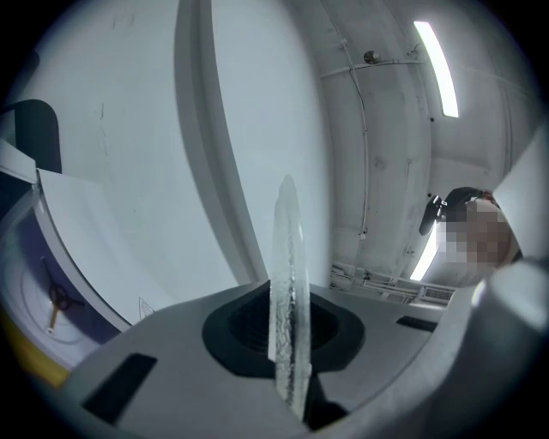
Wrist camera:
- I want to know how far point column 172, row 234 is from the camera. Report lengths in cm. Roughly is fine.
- The depth of point column 172, row 234 is 51 centimeters.
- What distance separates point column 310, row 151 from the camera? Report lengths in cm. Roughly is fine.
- Point column 310, row 151 sits 110 centimeters from the camera.
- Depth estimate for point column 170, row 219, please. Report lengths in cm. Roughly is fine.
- The distance between the lens and point column 170, row 219 is 49 centimeters.
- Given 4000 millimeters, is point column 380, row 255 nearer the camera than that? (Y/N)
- Y
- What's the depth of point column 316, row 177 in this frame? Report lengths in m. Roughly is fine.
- From the viewpoint of this photo, point column 316, row 177 is 1.27 meters away.
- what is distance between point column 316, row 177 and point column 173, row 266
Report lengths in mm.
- As the crow flies, point column 316, row 177 to point column 173, row 266 is 1365 millimeters.
